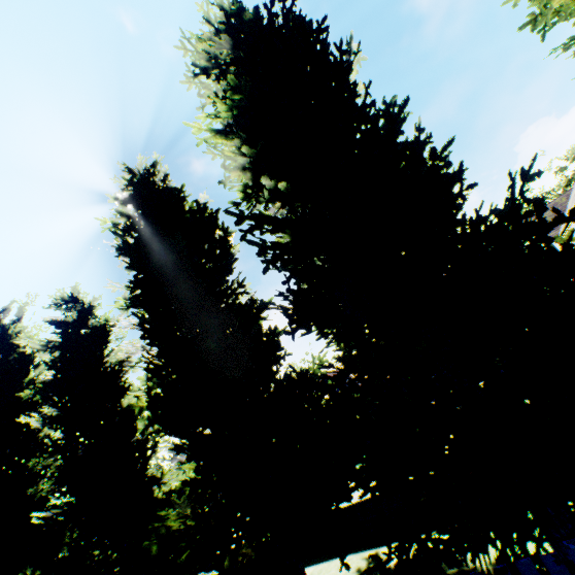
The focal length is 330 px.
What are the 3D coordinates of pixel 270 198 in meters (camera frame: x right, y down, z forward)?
(-0.27, -1.40, 5.13)

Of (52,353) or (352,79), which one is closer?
(352,79)

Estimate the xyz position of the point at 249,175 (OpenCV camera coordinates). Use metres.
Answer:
(-0.70, -2.08, 6.08)

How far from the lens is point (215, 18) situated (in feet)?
25.6

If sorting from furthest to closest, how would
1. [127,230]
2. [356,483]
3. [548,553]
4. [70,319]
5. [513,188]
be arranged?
[70,319] > [127,230] > [356,483] > [513,188] > [548,553]

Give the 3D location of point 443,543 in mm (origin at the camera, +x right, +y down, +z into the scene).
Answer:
(1774, 2905, 3769)

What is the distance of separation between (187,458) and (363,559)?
17.0 ft

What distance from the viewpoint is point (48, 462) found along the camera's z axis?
377 inches

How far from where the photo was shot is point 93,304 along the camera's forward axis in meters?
12.4

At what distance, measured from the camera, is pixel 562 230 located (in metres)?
27.6

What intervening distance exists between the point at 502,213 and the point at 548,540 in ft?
13.5

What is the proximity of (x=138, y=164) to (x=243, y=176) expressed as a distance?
17.9ft

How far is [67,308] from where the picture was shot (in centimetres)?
1191

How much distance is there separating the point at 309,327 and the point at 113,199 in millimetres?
6970

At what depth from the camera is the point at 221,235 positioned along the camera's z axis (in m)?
9.15

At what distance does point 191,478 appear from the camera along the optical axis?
567 cm

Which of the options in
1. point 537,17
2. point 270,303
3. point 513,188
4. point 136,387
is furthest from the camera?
point 136,387

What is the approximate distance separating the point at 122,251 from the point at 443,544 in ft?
30.8

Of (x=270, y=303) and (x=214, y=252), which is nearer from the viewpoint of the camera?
(x=270, y=303)

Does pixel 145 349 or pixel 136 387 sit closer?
pixel 145 349

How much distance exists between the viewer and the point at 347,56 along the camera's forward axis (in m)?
6.87

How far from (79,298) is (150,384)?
5602mm

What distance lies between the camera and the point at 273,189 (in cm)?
519
